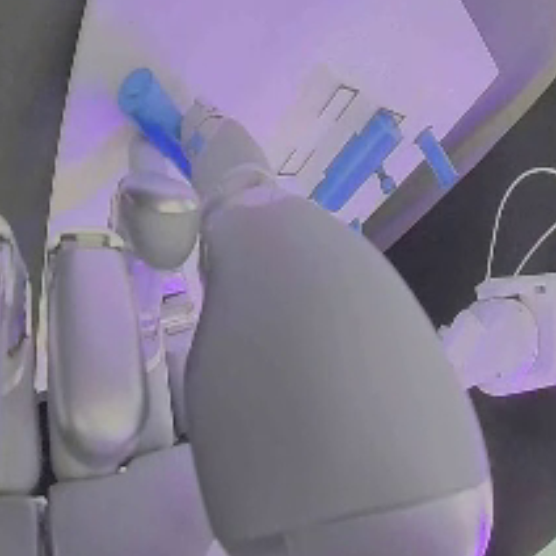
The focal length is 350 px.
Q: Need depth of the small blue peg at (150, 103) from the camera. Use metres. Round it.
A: 0.10 m.
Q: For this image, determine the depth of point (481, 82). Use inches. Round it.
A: 12 in.
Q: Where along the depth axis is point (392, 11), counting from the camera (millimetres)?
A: 149 mm.
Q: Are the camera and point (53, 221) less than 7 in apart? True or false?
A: True.
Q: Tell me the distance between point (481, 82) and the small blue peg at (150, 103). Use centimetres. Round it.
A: 33 cm.
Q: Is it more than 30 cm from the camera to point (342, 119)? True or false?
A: False.
